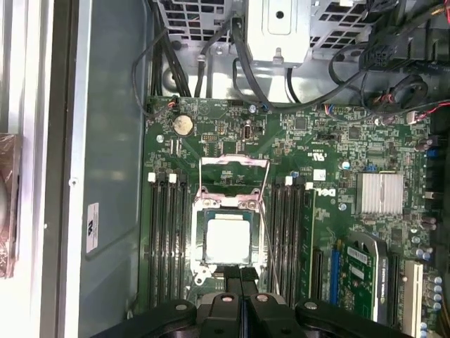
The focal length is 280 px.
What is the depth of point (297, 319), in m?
0.105
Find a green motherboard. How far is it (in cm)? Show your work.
Position in the image: (306, 165)
Endpoints: (141, 203), (421, 214)
Span in pixels = √((421 - 141)² + (214 - 203)²) = 280 px
Physical span ≈ 30.2 cm
Depth = focal length × physical span / span in pixels = 280 × 30.2 / 280 = 30.2 cm
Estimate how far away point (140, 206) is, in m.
0.290
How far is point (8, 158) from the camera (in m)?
0.300
